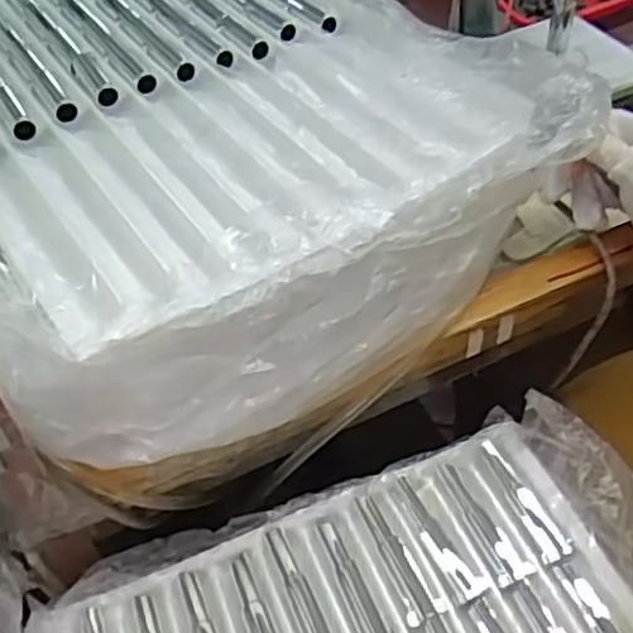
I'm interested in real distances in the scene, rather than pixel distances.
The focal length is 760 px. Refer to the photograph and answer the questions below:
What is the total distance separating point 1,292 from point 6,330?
0.022 metres

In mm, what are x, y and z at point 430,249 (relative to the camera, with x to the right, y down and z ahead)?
(64, -38, 428)

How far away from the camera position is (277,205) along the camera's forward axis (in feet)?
1.360

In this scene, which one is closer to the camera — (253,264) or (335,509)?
(253,264)

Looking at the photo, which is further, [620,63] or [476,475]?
[620,63]

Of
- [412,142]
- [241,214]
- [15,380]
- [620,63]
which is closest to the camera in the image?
[15,380]

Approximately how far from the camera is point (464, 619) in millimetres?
433

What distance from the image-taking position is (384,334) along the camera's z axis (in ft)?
1.388

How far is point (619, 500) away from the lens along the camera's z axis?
0.458m

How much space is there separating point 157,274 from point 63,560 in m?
0.205

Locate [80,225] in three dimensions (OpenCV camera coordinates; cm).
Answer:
(-13.3, -5.2, 42.8)

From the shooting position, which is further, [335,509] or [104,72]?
[104,72]

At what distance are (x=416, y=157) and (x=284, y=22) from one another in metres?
0.209

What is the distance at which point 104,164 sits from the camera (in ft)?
1.542

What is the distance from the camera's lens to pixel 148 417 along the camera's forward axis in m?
0.393

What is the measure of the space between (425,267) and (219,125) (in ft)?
0.555

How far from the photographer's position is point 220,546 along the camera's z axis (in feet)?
1.522

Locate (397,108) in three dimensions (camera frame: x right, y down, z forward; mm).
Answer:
(51, -133, 482)

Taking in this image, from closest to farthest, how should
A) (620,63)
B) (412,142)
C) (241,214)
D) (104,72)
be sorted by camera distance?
(241,214) < (412,142) < (104,72) < (620,63)

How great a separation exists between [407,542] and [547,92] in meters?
0.279

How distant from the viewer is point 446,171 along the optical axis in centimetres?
43.2

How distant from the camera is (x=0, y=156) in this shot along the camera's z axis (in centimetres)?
48.5

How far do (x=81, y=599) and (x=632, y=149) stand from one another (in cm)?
42.0
